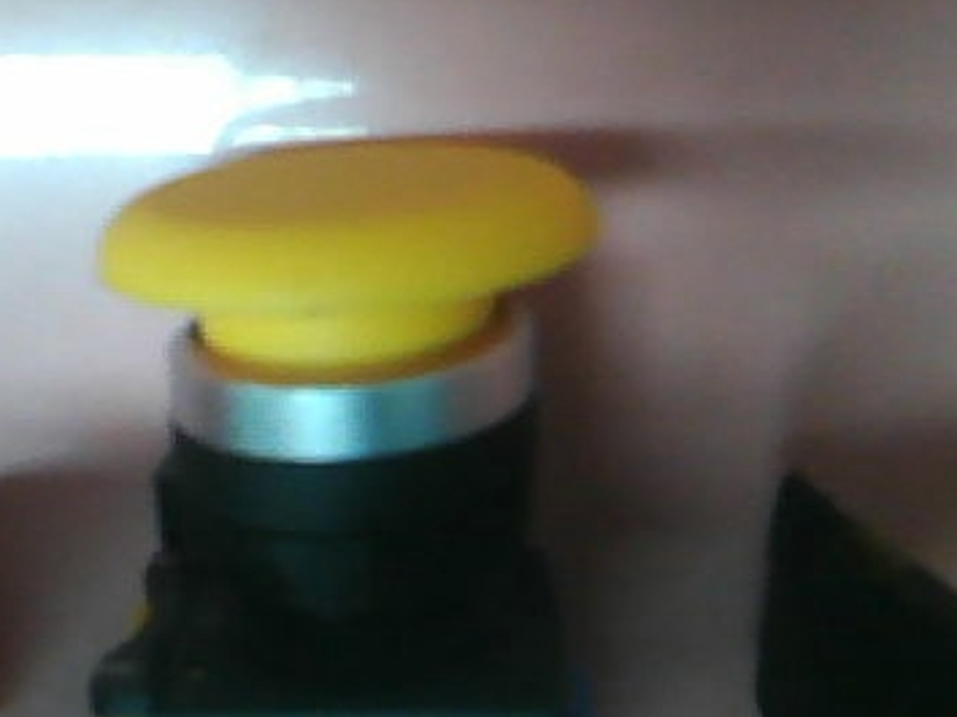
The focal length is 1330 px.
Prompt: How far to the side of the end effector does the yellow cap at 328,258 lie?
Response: 3mm left

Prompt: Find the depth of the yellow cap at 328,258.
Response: around 91mm

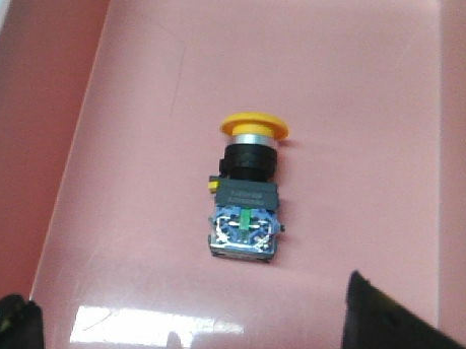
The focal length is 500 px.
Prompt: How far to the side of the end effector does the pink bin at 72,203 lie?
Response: 69mm left

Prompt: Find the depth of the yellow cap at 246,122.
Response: around 273mm

